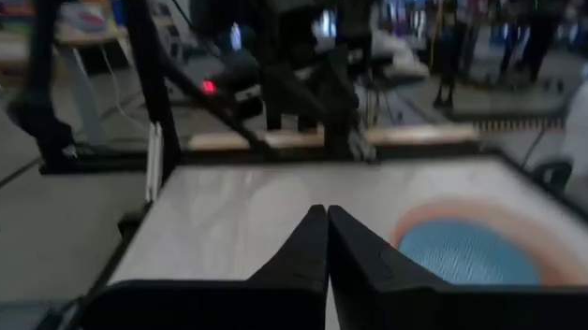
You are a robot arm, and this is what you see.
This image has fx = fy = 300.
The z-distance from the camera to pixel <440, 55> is 134 inches.
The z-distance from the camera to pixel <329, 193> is 23 inches.
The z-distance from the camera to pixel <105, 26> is 81 inches.
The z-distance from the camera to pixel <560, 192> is 21 inches.
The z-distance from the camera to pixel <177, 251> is 18 inches.
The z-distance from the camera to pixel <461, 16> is 127 inches.
